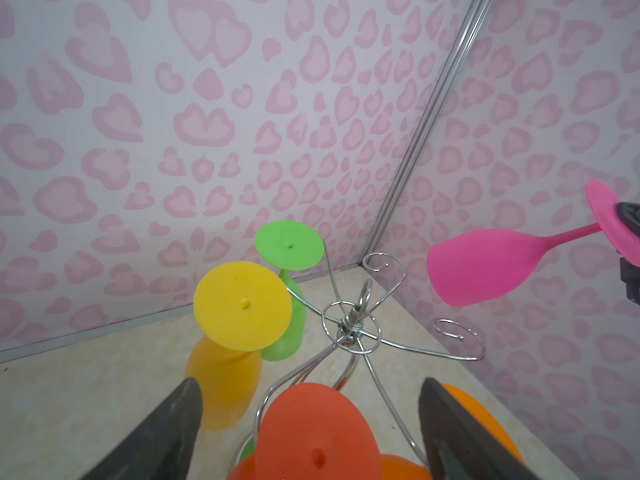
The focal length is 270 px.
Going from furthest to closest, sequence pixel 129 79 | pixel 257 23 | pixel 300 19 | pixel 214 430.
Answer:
pixel 300 19
pixel 257 23
pixel 129 79
pixel 214 430

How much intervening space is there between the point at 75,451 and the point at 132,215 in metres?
0.33

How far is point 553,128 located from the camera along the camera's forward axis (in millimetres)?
610

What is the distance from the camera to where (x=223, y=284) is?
0.21 metres

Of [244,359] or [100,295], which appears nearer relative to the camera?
[244,359]

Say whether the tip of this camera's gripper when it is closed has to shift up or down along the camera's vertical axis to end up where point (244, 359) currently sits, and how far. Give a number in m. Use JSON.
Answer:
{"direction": "down", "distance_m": 0.054}

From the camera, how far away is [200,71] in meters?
0.41

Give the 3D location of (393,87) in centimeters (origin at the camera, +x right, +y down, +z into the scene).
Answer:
(17.8, -34.8, 66.4)

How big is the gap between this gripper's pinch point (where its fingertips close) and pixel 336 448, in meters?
0.09

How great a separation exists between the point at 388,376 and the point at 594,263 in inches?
18.99

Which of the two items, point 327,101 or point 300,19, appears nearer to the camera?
point 300,19

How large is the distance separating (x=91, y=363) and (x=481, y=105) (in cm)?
98.6

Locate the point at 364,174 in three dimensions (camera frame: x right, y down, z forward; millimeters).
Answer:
(122, -173, 768)

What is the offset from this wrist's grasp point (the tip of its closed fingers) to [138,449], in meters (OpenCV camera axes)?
(-0.038, -0.004, -0.032)

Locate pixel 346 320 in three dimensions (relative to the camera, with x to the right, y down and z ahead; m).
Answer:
(0.023, 0.068, 0.244)

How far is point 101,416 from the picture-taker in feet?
1.28

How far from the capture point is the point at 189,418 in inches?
3.30

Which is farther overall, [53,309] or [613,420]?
[613,420]

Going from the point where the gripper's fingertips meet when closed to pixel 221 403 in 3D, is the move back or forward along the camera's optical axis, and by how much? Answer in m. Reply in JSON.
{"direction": "forward", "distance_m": 0.159}

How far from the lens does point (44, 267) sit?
40.4 cm

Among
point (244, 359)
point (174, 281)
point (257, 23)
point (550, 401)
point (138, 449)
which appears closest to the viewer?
point (138, 449)

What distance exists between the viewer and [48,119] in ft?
1.07

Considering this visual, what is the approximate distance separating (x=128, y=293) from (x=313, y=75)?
54.3 centimetres

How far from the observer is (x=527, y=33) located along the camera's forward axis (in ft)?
2.04

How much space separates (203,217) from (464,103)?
0.71 m

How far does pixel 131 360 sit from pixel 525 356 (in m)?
0.88

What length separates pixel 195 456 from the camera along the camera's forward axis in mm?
391
